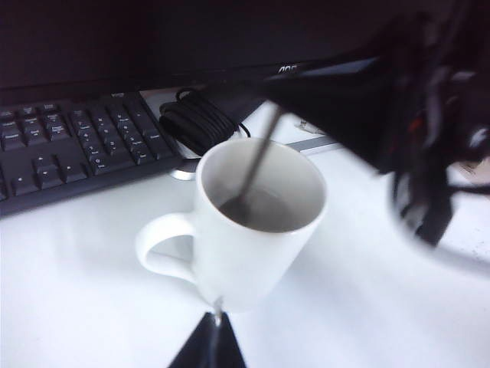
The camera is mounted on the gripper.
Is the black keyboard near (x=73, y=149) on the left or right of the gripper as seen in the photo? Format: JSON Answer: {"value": "left"}
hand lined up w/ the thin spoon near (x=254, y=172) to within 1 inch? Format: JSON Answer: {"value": false}
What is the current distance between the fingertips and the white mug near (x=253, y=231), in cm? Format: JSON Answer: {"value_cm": 9.1}
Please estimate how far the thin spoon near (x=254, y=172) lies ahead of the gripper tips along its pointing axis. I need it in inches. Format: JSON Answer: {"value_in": 6.3}
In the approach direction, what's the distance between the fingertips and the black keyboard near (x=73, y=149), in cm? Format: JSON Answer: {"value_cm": 23.7}
